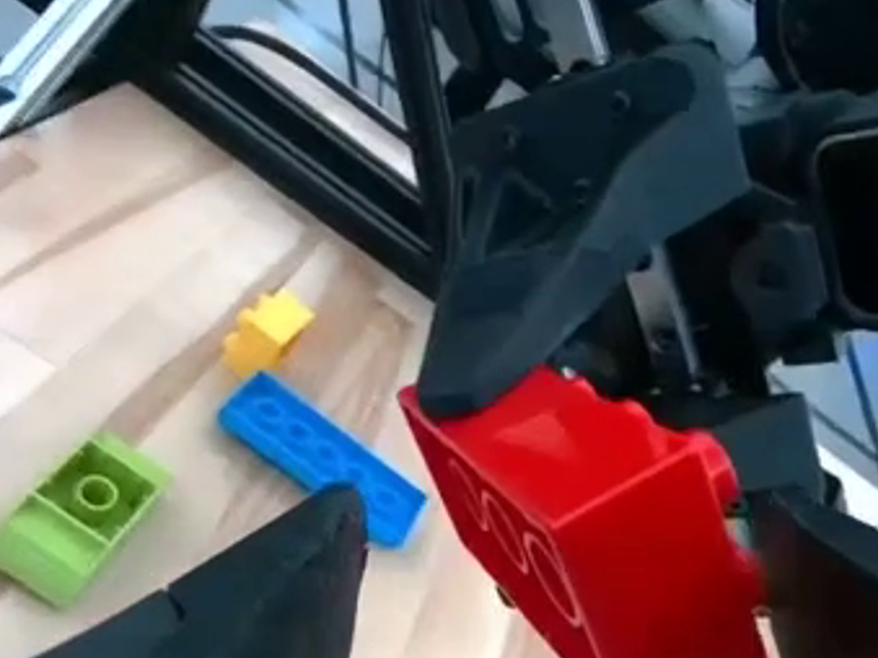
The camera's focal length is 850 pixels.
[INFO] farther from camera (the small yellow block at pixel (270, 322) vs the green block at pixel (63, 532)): small yellow block
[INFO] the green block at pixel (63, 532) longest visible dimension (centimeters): 5.6
